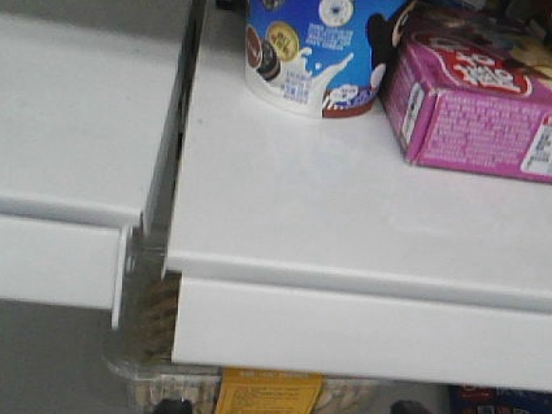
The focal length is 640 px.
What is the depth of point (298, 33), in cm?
27.8
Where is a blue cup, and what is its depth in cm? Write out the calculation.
Position in the image: (314, 49)
Opposite edges: (246, 57), (390, 57)
Apparent span = 390 − 246 = 144 px
True span ≈ 6.8 cm
Depth = focal length × true span ÷ apparent span = 640 × 6.8 ÷ 144 = 30.2 cm
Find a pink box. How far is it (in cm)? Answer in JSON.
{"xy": [490, 94], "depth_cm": 26.5}
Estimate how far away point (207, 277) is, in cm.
20.1
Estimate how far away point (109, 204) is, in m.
0.21
